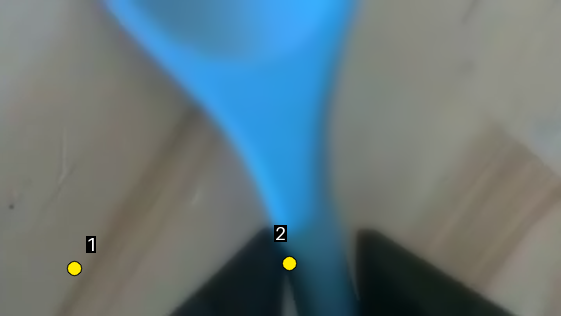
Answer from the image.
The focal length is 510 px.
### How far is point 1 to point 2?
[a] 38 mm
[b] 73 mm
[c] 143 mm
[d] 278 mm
[a]

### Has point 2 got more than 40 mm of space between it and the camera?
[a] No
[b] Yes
[b]

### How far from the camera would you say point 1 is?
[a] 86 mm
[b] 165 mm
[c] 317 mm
[a]

